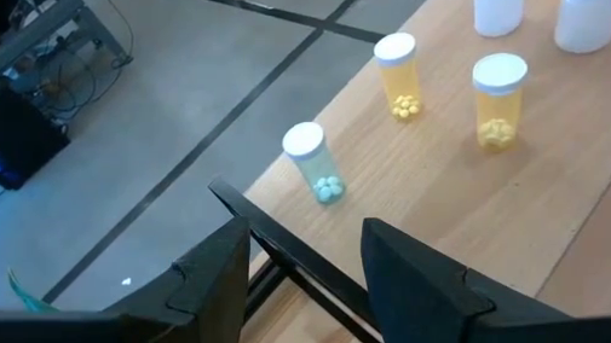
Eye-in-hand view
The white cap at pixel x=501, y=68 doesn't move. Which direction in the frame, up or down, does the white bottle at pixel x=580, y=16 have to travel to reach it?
Down.
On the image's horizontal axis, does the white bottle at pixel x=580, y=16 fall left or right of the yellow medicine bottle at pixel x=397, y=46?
Right.
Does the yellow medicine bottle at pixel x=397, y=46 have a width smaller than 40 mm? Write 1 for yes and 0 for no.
1
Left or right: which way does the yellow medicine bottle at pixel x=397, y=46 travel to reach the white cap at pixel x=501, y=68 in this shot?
Right.
